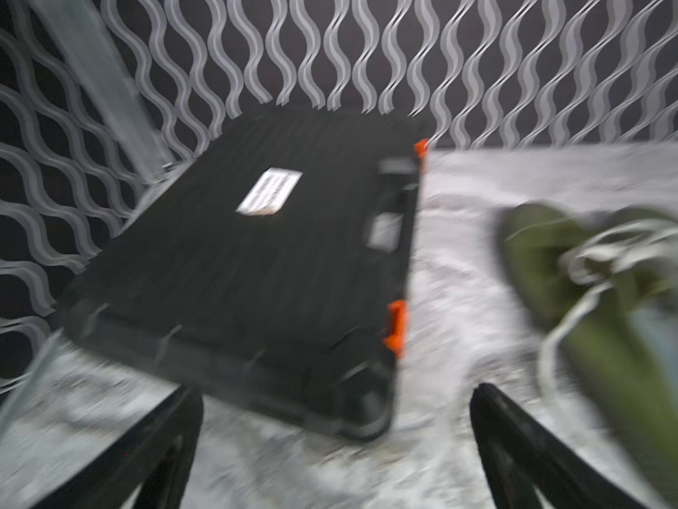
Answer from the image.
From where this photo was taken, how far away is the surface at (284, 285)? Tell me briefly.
It's roughly 22.1 cm from the lens.

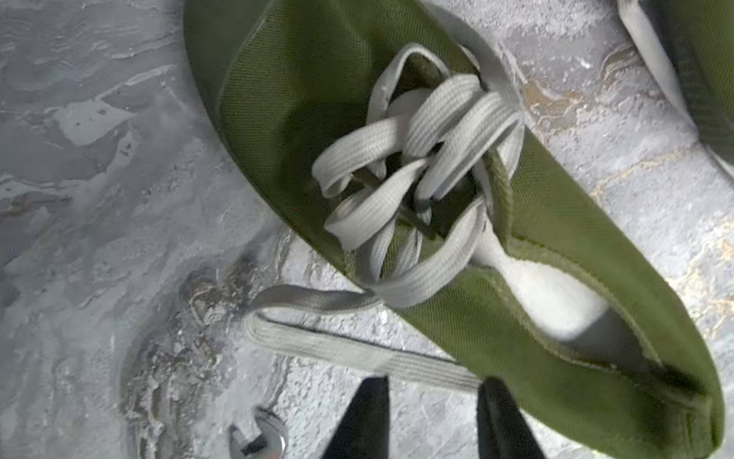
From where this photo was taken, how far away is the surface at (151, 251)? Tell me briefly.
It's roughly 23.3 cm from the lens.

